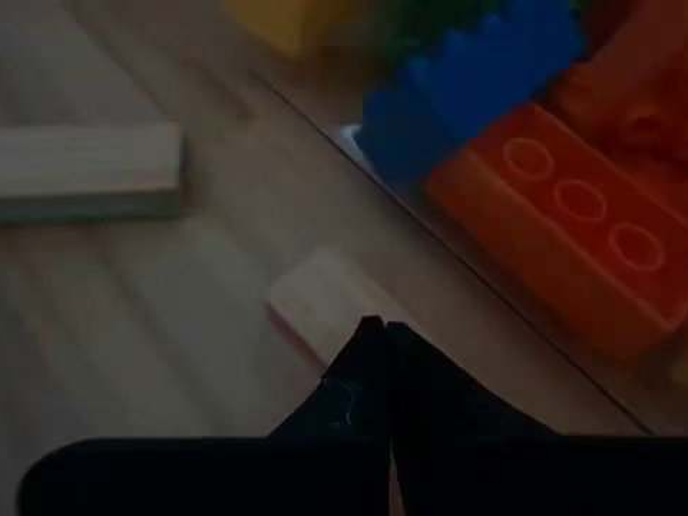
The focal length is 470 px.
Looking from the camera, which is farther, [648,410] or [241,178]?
[241,178]

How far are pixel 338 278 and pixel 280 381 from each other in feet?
0.105

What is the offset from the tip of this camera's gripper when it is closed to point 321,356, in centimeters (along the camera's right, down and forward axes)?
(-1.6, 0.6, 0.9)

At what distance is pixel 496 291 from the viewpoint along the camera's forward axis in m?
0.140

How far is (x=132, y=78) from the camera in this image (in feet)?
0.549

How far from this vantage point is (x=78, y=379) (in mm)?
120

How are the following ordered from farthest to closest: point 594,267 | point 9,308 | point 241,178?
point 241,178 > point 9,308 > point 594,267

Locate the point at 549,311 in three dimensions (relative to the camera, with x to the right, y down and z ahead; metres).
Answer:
(0.059, 0.015, 0.134)

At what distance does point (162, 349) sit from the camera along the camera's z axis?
12.6 cm

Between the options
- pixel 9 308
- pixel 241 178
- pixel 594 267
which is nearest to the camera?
pixel 594 267

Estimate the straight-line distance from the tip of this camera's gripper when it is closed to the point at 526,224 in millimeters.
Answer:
43

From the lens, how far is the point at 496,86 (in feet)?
0.400

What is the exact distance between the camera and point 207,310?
0.132m

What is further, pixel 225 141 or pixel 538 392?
pixel 225 141

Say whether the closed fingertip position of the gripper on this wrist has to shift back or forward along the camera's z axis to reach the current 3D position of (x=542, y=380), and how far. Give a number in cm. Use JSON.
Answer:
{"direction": "forward", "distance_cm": 2.2}

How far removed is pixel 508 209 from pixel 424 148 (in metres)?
0.027

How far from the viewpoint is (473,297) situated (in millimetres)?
139

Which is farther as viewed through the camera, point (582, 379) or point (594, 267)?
point (582, 379)

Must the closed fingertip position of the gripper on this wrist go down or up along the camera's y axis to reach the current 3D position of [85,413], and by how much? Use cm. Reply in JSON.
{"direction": "down", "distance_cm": 2.1}

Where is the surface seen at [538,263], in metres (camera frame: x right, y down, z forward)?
(0.048, 0.001, 0.115)

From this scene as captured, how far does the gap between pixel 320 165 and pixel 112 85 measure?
0.081m

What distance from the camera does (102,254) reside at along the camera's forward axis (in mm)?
136

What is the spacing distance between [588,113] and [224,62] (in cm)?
12.7

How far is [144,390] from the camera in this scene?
0.121 m

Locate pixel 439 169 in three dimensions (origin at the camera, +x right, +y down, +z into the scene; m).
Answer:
(0.025, -0.023, 0.123)

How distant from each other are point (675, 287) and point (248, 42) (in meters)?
0.164

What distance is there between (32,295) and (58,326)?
0.041 ft
